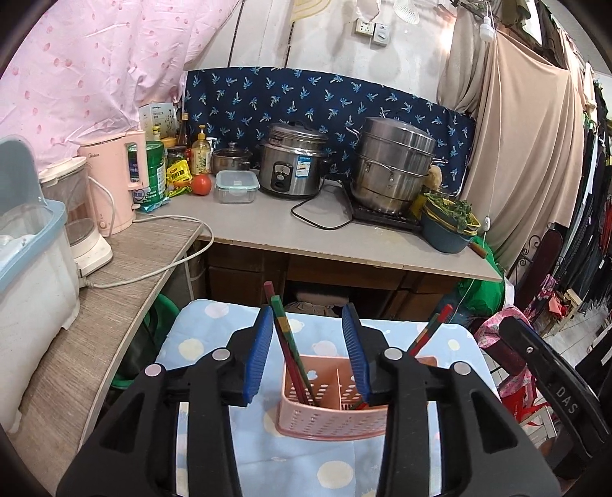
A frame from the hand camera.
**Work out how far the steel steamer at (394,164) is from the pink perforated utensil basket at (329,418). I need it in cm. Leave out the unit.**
72.3

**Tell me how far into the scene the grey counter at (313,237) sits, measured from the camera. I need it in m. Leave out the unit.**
0.667

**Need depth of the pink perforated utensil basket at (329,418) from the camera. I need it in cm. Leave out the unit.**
19.6

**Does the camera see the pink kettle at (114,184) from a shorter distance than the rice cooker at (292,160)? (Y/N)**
Y

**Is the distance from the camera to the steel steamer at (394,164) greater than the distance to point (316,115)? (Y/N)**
N

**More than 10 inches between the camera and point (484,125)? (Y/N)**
Y

